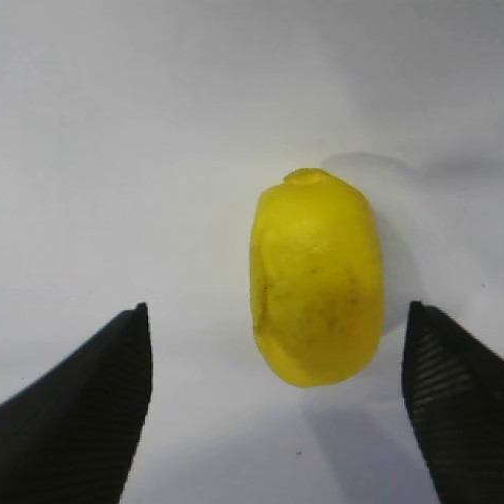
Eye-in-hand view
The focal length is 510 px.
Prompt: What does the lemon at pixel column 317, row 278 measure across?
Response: Looks like 1.5 inches.

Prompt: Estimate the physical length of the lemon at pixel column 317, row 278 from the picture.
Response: 2.6 inches end to end.

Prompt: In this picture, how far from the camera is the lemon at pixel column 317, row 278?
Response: The camera is 5.6 inches from the lemon at pixel column 317, row 278.

